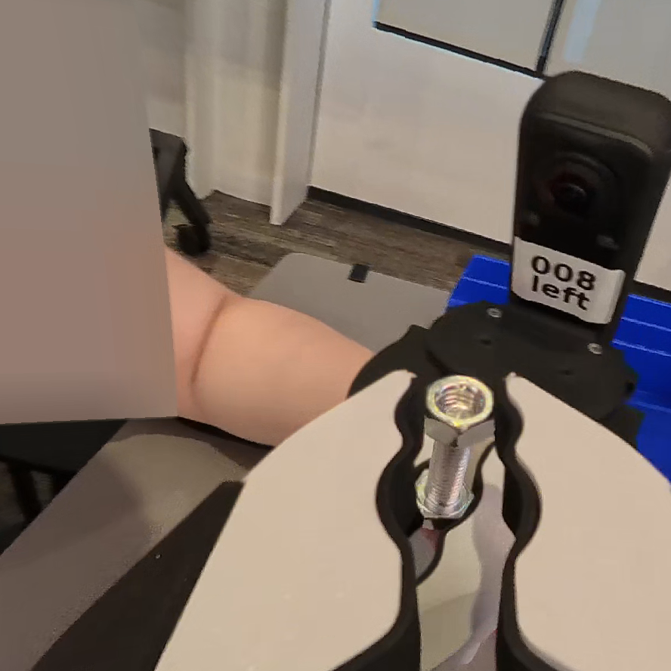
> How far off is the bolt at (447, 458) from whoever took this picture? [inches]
5.8 inches
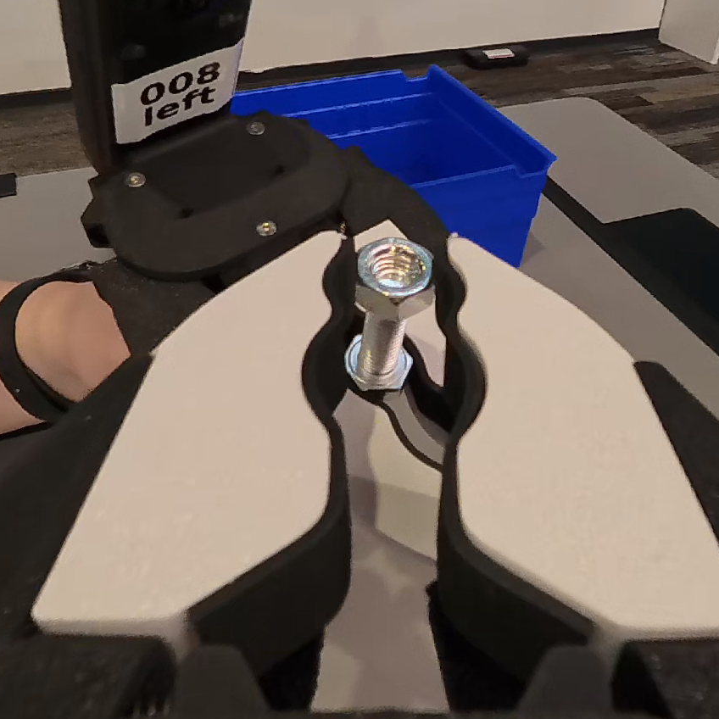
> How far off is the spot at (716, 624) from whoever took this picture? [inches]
2.5 inches
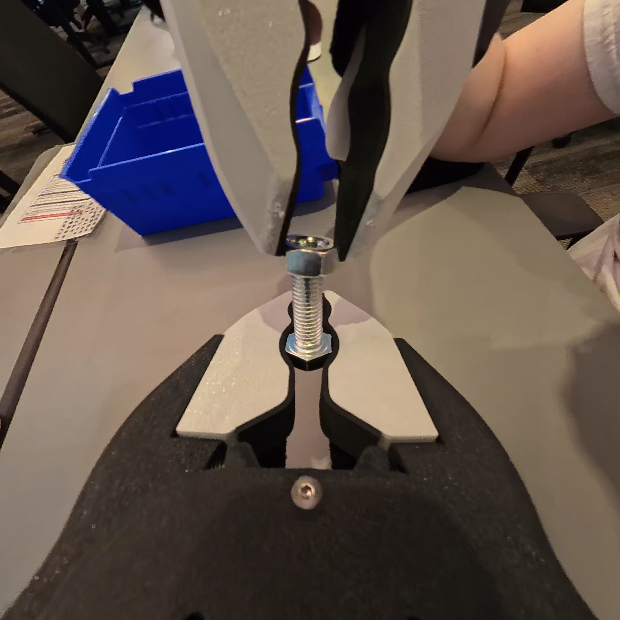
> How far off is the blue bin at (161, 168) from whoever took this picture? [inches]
10.9 inches
